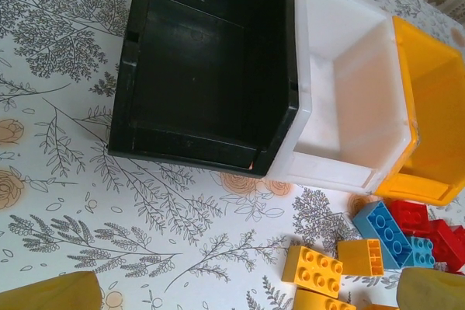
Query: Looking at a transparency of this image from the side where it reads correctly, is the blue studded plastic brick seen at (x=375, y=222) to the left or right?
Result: Right
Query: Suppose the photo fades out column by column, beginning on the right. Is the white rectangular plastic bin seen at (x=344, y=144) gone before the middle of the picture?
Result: Yes
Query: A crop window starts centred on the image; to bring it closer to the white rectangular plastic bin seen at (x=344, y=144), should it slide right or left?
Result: Right
